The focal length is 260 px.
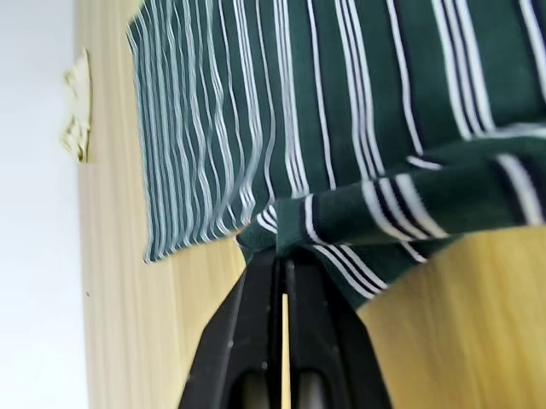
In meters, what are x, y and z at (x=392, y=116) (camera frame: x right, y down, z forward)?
(0.050, -0.046, 0.112)

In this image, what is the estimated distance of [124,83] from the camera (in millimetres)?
388

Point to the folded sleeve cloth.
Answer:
[384, 213]

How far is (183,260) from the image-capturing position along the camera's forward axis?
0.847ft

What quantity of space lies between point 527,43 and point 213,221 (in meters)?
0.200

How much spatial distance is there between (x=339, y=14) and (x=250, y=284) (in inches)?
5.33

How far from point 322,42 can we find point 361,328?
0.138m

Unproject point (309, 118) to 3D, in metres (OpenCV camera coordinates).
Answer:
(0.017, -0.056, 0.140)

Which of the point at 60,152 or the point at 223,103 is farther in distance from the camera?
the point at 60,152

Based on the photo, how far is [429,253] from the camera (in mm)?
104

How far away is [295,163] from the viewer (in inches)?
5.74

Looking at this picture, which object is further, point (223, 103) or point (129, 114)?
point (129, 114)

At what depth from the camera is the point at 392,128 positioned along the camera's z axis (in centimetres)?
11.2

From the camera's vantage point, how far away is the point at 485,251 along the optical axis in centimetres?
9.5

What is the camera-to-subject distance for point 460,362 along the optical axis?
10.2cm

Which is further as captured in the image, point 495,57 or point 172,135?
point 172,135

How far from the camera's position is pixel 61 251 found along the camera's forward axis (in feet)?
2.033

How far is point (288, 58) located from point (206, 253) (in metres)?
0.160
